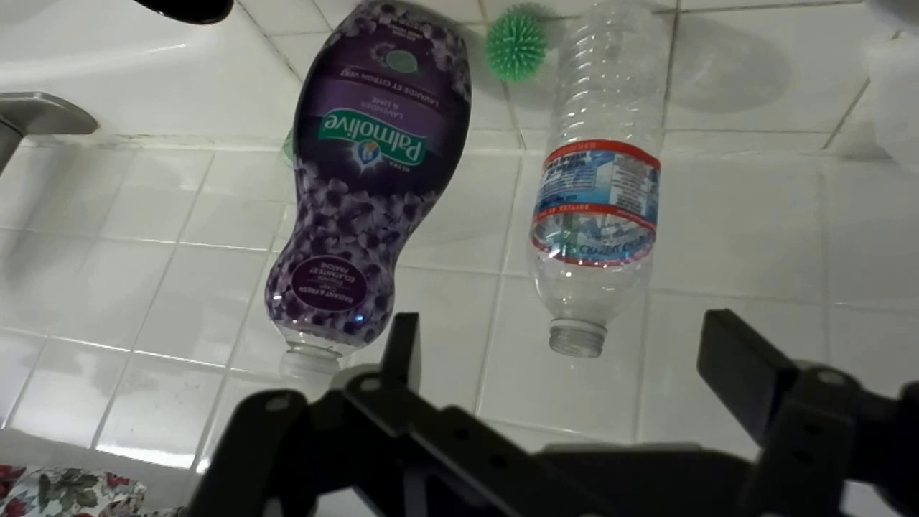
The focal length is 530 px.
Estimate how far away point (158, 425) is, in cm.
45.2
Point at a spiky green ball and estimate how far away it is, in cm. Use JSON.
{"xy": [515, 45], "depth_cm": 30.8}
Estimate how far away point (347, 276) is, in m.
0.270
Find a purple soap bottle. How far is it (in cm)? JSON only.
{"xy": [366, 166], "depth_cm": 29.2}
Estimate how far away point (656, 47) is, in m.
0.308
